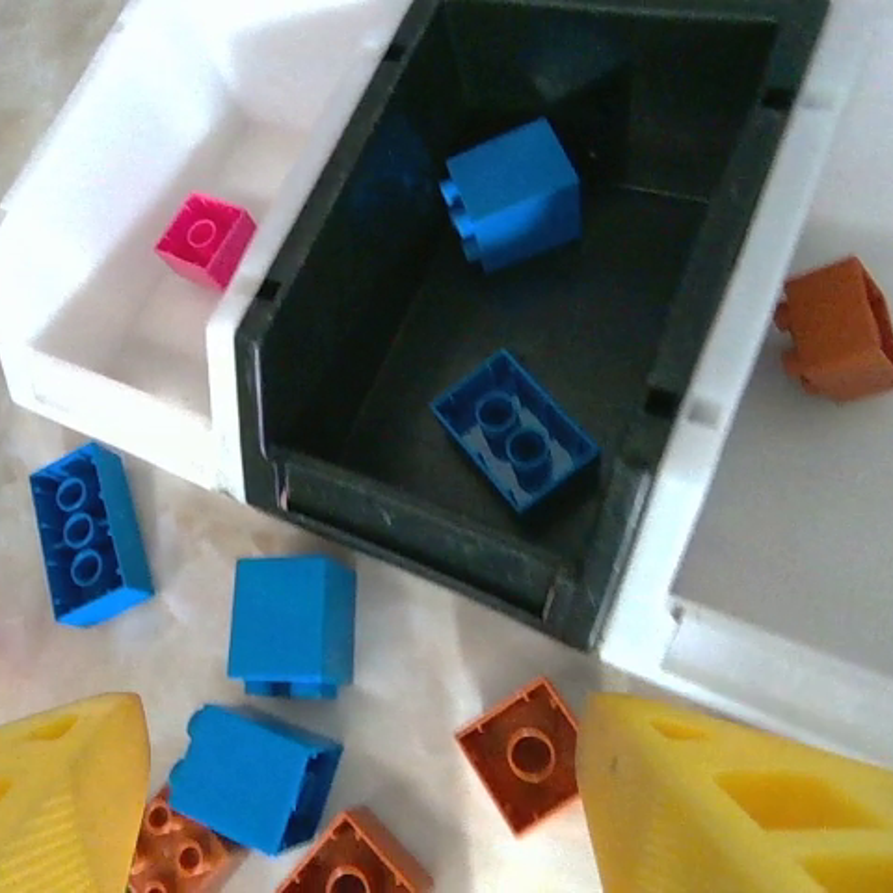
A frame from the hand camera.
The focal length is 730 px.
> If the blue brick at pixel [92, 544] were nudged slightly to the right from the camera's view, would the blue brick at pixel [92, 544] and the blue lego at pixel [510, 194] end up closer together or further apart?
closer together
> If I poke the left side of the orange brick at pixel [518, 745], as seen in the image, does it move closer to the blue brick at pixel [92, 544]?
no
